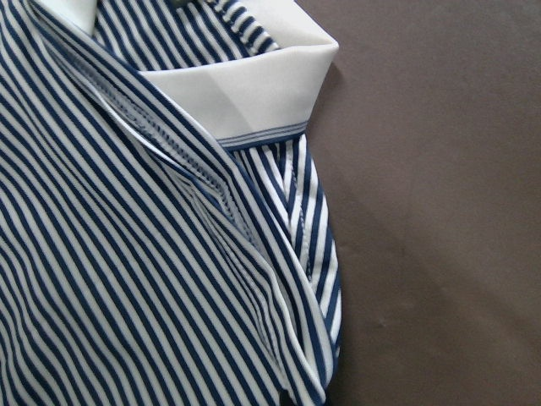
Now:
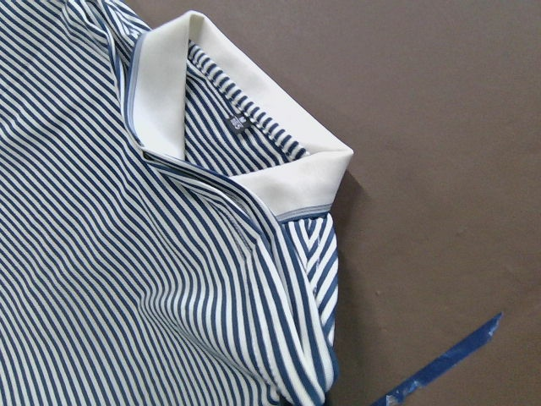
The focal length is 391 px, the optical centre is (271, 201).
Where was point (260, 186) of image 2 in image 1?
moved
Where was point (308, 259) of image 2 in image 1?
moved
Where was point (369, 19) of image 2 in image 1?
out of view
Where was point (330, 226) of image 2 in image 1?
moved
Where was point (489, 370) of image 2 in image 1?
out of view
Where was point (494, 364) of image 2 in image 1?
out of view
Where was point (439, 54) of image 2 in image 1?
out of view
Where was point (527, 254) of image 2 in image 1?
out of view
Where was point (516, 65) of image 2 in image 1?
out of view
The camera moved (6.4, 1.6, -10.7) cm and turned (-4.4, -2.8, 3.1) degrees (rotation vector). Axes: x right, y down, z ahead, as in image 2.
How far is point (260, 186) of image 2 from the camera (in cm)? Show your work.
Match in image 1: it moved, so can't triangulate
Depth by eye ≈ 24.7 cm
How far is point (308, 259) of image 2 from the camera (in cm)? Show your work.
Match in image 1: it moved, so can't triangulate
Depth by eye ≈ 23.7 cm
